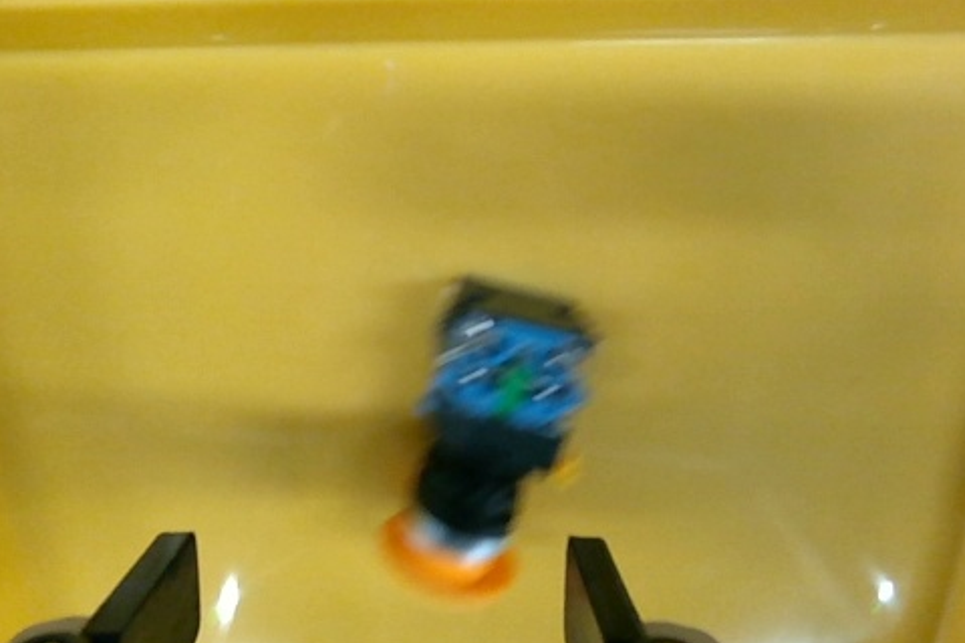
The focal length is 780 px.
Query: Robot, how far forward along the approach axis is the yellow-capped button at 500,434 from your fingertips?
Result: 0.027 m from the fingertips.
Query: My fingers vs the yellow-capped button at 500,434: how far apart, left to right?
Result: Something like 0.026 m to the right.
Query: in gripper frame, up/down to the yellow-capped button at 500,434?
Result: Approximately 0.021 m up.
